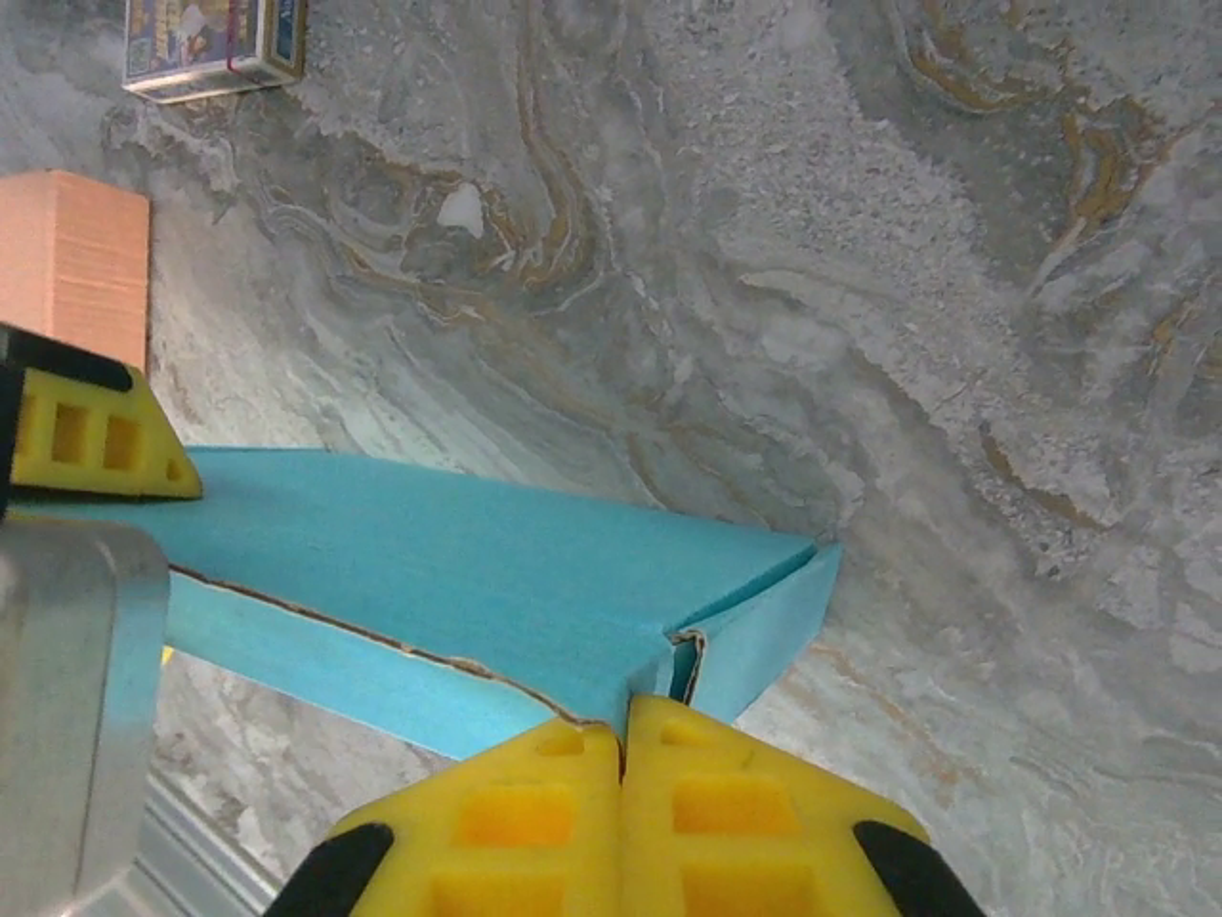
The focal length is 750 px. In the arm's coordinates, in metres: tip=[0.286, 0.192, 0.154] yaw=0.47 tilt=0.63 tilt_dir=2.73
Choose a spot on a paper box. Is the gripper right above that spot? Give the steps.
Paper box: pixel (447, 610)
Going straight down, the gripper lands at: (711, 672)
Gap right in the picture ≈ -0.029 m
Gap up in the picture ≈ 0.014 m
Picture right, in the arm's axes = (cos(yaw), sin(yaw)) = (cos(0.47), sin(0.47)) = (0.892, 0.453)
Picture up, in the arm's axes = (-sin(yaw), cos(yaw)) = (-0.453, 0.892)
Move = gap right · picture right + gap up · picture up = -0.029 · (0.892, 0.453) + 0.014 · (-0.453, 0.892) = (-0.032, -0.001) m
Target = tip + move = (0.286, 0.192) + (-0.032, -0.001) = (0.254, 0.191) m
Distance to move = √((-0.032)² + (-0.001)²) = 0.032 m
Lined up (within 0.02 m)? 0.032 ≥ 0.02, so no
